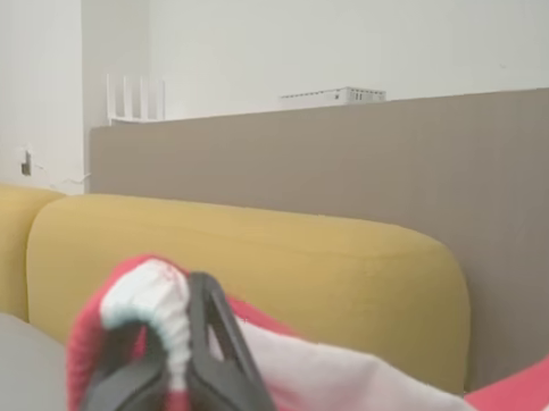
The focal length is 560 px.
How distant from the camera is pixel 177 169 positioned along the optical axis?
1.51 meters

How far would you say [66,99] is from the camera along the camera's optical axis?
190.9 centimetres

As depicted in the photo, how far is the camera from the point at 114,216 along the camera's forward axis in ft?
4.12

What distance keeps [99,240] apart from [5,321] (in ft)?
1.19

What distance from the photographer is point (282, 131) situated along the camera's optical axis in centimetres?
125.6

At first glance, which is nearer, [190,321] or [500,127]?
[190,321]

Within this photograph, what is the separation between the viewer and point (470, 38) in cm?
128.0

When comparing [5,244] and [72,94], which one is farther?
[72,94]

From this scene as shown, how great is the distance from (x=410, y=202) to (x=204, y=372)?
1.00 meters

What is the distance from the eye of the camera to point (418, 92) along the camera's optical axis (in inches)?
53.64

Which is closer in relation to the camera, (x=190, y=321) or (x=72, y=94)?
(x=190, y=321)

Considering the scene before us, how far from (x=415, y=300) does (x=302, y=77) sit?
35.70 inches

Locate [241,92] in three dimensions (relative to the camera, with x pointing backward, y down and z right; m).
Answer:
(-1.741, -0.345, -0.104)

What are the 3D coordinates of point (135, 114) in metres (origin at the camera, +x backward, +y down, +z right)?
(-1.931, -0.323, -0.484)

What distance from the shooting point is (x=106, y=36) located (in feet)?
6.19

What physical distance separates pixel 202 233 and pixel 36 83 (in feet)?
4.70

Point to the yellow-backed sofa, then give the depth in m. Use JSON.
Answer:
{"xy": [242, 266], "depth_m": 0.910}

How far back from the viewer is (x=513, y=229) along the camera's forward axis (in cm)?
93.0
